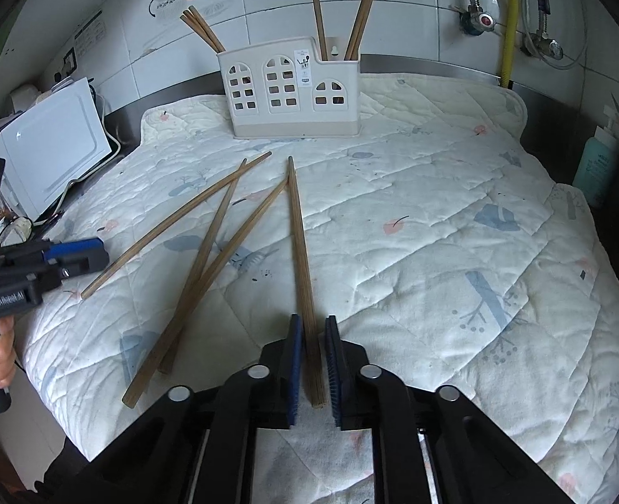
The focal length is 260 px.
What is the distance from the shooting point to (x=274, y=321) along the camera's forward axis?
132mm

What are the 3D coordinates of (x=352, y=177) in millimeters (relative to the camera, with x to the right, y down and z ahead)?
(40, -69, 232)

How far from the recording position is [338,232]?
0.178 metres

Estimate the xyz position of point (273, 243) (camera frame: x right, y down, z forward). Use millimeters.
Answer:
(-25, -6, 176)

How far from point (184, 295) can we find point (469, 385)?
0.170 metres

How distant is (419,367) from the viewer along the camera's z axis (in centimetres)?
10.5

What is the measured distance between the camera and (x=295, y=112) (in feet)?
1.001

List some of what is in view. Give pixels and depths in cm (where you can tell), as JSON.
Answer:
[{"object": "white quilted cloth", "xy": [436, 234], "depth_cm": 16.7}, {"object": "white appliance", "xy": [48, 150]}, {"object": "teal bottle", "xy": [595, 171]}, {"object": "white utensil holder", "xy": [294, 95], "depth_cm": 28.9}, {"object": "yellow pipe", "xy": [509, 24]}]

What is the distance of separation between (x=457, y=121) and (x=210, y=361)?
17.77 inches

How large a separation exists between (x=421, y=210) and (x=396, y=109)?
10.31 inches

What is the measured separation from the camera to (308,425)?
3.62 inches

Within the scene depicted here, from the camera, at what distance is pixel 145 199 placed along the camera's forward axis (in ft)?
0.840

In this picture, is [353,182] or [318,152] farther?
[318,152]

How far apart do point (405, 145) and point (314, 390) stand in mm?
291

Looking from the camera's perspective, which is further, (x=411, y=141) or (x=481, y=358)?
(x=411, y=141)

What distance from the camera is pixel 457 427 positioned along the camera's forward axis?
48 millimetres

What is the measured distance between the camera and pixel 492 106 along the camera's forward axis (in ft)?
0.949

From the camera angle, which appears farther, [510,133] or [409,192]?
[510,133]
